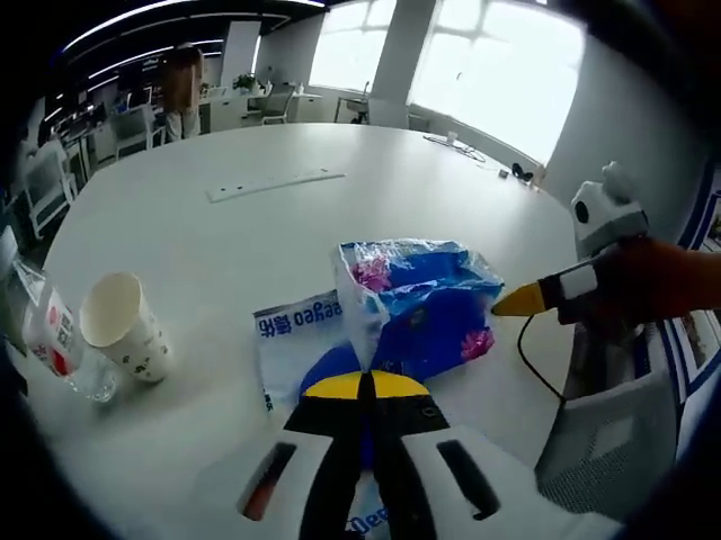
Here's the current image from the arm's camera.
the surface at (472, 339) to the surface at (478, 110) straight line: 2.73 m.
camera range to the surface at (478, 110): 1.94 m.
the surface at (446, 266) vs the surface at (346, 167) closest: The surface at (446, 266).
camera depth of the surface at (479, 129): 2.01 m.
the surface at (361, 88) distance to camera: 2.85 m.
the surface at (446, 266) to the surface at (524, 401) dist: 0.19 m.
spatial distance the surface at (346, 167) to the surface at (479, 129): 2.28 m.
